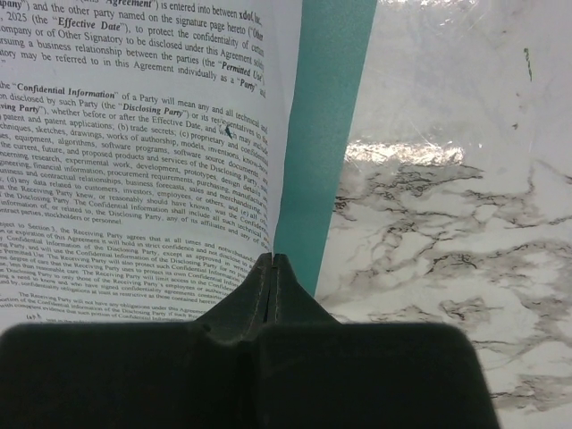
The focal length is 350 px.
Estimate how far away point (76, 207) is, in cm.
16.8
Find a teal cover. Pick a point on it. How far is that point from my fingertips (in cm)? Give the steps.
Where the fingertips would meet: at (274, 263), depth ~ 14.9 cm
Teal cover: at (336, 26), depth ~ 13.5 cm
Ahead = object depth - fingertip depth = 13.5 - 14.9 = -1.4 cm
Right of the fingertips ~ 2.5 cm
Down from the fingertips ~ -9.4 cm
Total distance = sqrt(ahead**2 + right**2 + down**2) = sqrt((-1.4)**2 + 2.5**2 + (-9.4)**2) = 9.8 cm
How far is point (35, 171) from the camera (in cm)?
16.1
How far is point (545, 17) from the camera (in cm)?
13.2
